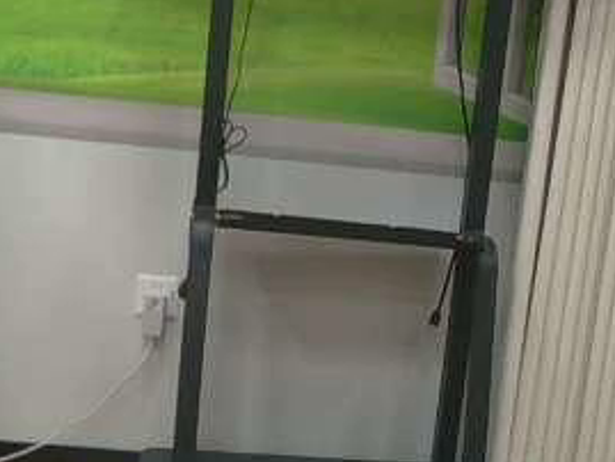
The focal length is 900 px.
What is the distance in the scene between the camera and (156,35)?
179.0 centimetres

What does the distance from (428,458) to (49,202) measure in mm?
954

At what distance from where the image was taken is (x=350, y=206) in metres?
1.842

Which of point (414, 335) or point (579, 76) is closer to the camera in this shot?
point (579, 76)

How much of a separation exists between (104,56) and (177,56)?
141 mm

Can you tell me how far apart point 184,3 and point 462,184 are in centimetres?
65.9

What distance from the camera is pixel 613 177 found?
1.731 metres

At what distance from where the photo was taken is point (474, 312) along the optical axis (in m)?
1.629

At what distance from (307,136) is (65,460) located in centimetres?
84.0

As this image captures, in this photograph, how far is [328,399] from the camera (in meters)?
1.877

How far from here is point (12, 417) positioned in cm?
184.1

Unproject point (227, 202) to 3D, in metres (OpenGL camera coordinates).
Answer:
(-0.161, 0.054, -1.830)

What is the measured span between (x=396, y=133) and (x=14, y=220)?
0.783 metres

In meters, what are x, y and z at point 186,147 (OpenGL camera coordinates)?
(-0.240, 0.162, -1.813)

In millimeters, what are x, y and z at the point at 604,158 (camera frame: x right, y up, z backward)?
(570, 136, -1720)

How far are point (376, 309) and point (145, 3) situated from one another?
0.760 m

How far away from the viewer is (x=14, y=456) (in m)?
1.826

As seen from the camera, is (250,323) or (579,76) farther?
(250,323)

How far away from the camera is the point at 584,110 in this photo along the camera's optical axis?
170.7 cm

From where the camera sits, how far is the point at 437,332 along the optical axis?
1.878 meters
